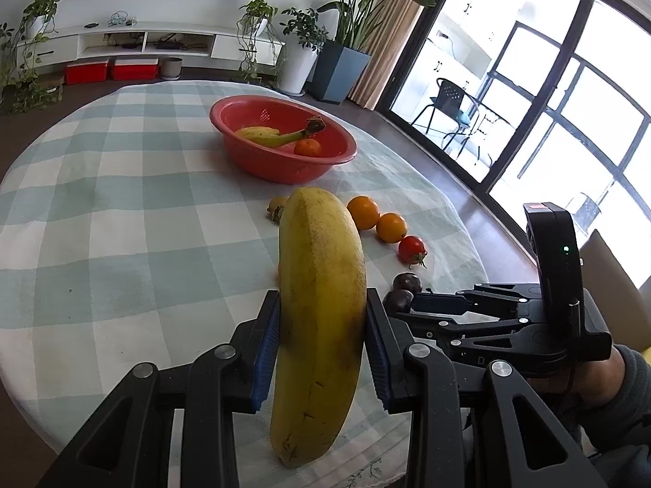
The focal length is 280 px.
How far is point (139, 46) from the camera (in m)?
1.308
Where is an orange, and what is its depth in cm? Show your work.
Position in the image: (363, 209)
Endpoints: (357, 196), (372, 226)
Size in the image = sqrt((372 - 357)**2 + (226 - 196)**2) = 34 px
Actual size ~ 3.8 cm
Distance from the camera = focal length * actual size / size in the image = 280 * 3.8 / 34 = 31.3 cm
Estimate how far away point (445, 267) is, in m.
0.329
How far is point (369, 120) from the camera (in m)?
2.331
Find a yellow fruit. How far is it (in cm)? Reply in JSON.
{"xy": [323, 284], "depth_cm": 9.8}
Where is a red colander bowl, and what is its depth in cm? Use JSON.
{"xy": [235, 113], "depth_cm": 35.2}
